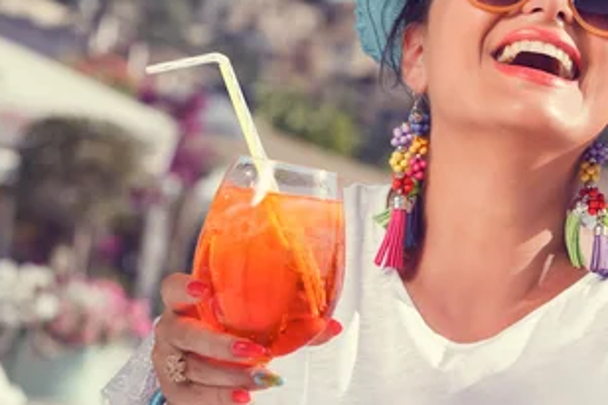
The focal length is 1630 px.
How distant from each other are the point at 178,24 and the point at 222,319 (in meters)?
77.8

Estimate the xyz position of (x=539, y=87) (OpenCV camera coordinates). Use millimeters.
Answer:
(292, -141, 2027)

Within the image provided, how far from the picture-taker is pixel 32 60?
48.1ft

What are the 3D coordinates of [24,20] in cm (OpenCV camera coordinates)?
(-1091, -709, 6358)

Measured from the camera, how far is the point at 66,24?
7132cm

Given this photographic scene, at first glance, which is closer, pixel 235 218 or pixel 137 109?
pixel 235 218

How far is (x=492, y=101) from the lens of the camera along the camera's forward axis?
204cm

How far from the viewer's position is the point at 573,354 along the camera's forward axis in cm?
208

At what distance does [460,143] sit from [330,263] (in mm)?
425

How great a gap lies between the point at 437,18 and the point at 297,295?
24.7 inches

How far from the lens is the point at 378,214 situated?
232 centimetres

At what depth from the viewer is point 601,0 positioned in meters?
2.08

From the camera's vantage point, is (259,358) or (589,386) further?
(589,386)

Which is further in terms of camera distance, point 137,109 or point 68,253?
point 68,253

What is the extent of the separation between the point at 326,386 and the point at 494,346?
223 millimetres

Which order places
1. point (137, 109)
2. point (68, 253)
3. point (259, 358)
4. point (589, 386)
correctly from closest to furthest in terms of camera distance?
point (259, 358)
point (589, 386)
point (137, 109)
point (68, 253)

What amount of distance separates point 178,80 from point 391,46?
149ft

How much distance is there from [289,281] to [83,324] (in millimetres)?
7800

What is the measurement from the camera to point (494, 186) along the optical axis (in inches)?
85.3

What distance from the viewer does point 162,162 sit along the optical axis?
16.8 metres

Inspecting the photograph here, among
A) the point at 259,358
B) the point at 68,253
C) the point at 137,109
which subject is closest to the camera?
the point at 259,358

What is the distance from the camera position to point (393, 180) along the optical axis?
2.35 meters

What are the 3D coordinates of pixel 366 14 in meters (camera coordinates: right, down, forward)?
(0.09, -0.28, 2.43)
